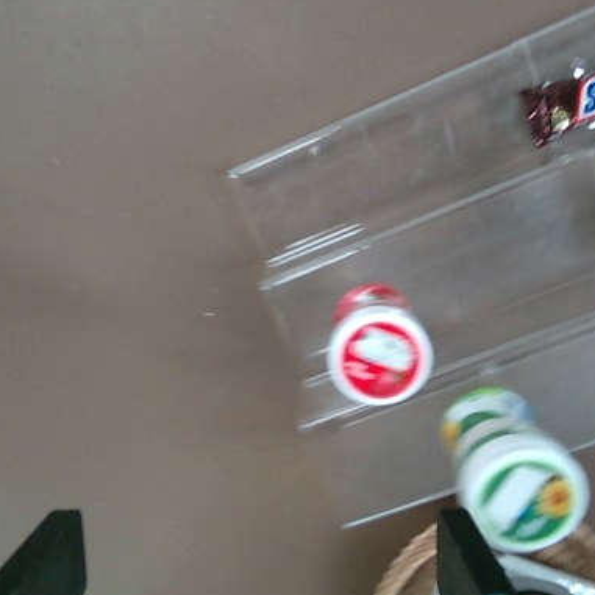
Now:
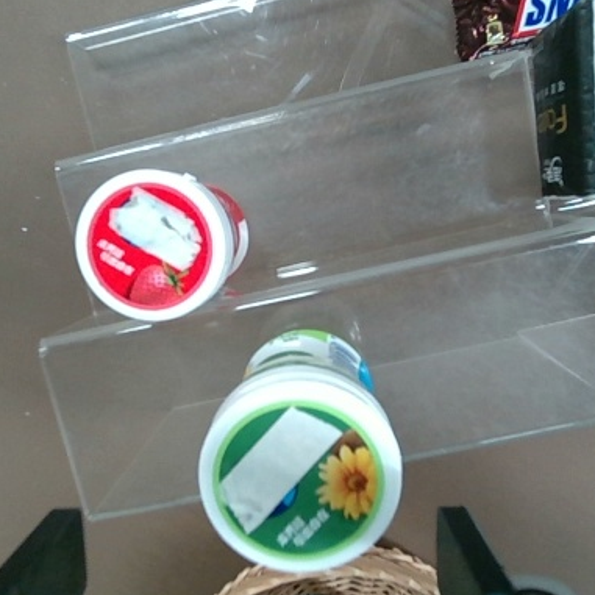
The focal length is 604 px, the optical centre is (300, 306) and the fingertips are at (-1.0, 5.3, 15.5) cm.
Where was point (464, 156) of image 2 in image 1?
[557, 232]
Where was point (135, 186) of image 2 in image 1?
[366, 326]
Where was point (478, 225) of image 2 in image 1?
[574, 278]
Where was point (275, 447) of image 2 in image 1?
[513, 487]
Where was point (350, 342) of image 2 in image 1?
[510, 389]
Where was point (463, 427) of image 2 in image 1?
[594, 429]
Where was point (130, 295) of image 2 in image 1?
[374, 392]
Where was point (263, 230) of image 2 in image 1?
[421, 306]
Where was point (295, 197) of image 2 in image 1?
[439, 279]
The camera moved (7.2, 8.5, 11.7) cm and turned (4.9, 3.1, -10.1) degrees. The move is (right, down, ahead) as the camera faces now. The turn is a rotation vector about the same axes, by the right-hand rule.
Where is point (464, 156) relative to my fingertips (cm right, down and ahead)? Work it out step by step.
In image 1: (557, 232)
Lens distortion: small
Without the rotation = (557, 232) rotated by (-4.9, -3.1, 10.1) degrees = (523, 327)
Shift in y = 327 - 156 = 171 px
Pixels from centre = 327 - 306 = 21 px
Depth = (focal length · move down - pixels from centre · move ahead) / shift = (604 · 8.5 - 21 · 11.7) / 171 = (5134 - 245.7) / 171 = 4888.3 / 171 = 28.6 cm
Right of the camera = (x - centre x) · depth / focal length = (464 - 300) · 28.6 / 604 = 7.8 cm
Down from the camera = (y - centre y) · depth / focal length = (156 - 306) · 28.6 / 604 = -7.1 cm
Offset = (right, down, depth) - fingertips = (7.8, -7.1, 28.6) - (-1.0, 5.3, 15.5) = (8.8, -12.4, 13.1) cm
Would closing now pinch that exact spot? no
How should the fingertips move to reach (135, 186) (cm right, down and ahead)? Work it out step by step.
In image 1: (366, 326)
Lens distortion: small
Without the rotation = (366, 326) rotated by (-4.9, -3.1, 10.1) degrees = (325, 386)
Shift in y = 386 - 186 = 200 px
Pixels from centre = 386 - 306 = 80 px
Depth = (focal length · move down - pixels from centre · move ahead) / shift = (604 · 8.5 - 80 · 11.7) / 200 = (5134 - 936) / 200 = 4198 / 200 = 21.0 cm
Right of the camera = (x - centre x) · depth / focal length = (135 - 300) · 21.0 / 604 = -5.7 cm
Down from the camera = (y - centre y) · depth / focal length = (186 - 306) · 21.0 / 604 = -4.2 cm
Offset = (right, down, depth) - fingertips = (-5.7, -4.2, 21.0) - (-1.0, 5.3, 15.5) = (-4.7, -9.5, 5.5) cm
Would closing now pinch that exact spot? no
